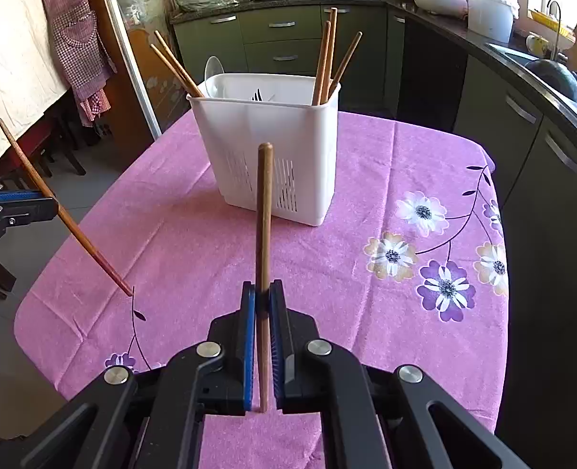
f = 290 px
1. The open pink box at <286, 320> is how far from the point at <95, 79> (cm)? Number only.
No open pink box visible
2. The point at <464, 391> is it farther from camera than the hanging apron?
No
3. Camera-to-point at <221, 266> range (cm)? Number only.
31.8
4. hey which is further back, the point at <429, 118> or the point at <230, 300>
point at <429, 118>
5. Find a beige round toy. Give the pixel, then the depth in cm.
Not found
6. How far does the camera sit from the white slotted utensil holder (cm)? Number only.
27.2
